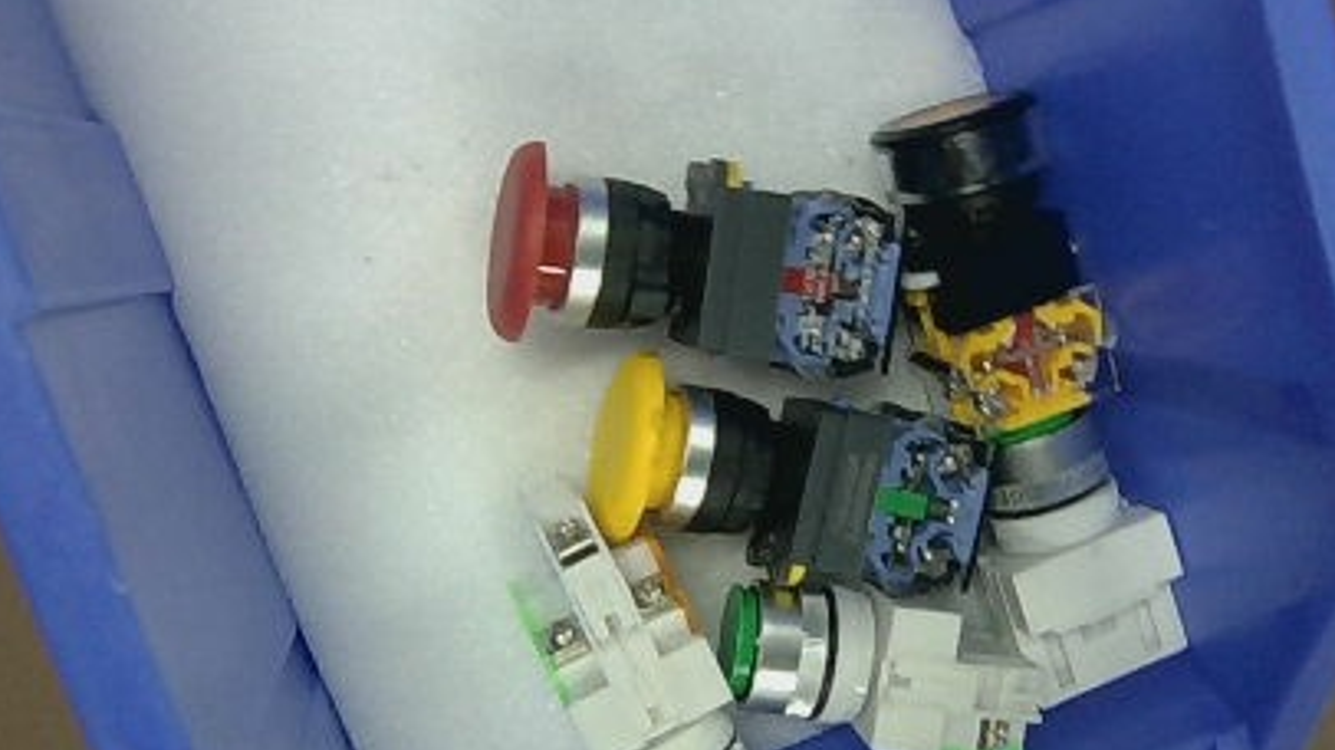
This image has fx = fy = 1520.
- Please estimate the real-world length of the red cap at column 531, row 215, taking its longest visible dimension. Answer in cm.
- Roughly 3.5 cm.
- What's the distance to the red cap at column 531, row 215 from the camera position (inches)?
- That's 11.1 in.
